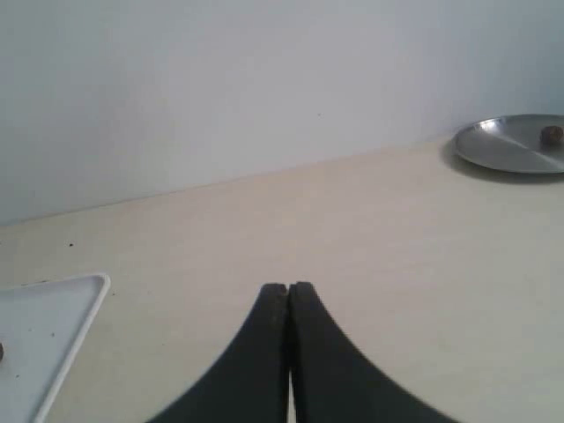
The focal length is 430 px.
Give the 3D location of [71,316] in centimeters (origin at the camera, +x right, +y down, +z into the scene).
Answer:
(-21.5, 12.6, 45.2)

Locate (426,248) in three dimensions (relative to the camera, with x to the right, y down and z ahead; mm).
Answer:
(155, 58, 464)

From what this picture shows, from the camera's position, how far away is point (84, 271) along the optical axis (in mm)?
523

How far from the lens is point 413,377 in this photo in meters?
0.330

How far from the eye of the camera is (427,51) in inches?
24.33

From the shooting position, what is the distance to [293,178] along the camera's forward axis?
0.664m

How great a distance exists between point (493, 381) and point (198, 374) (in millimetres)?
227

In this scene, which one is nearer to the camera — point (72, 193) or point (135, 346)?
point (135, 346)

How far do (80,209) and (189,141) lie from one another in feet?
0.701

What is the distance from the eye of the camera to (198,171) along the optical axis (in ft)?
2.246

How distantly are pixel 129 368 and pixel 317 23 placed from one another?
466 mm

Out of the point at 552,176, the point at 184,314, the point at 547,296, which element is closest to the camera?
the point at 547,296

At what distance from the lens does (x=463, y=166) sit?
24.38 inches

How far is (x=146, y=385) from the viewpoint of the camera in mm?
361

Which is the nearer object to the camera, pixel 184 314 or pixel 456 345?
pixel 456 345

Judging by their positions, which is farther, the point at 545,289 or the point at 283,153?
the point at 283,153

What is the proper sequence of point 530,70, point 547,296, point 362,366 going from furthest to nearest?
point 530,70, point 547,296, point 362,366

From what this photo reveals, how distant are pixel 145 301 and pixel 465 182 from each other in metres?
0.423

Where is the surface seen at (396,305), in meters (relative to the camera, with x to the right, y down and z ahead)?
(0.105, 0.101, 0.398)

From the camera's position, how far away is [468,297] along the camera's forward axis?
393 mm

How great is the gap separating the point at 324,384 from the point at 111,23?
1.943 ft

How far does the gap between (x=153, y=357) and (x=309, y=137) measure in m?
0.399

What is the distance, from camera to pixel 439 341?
355 mm
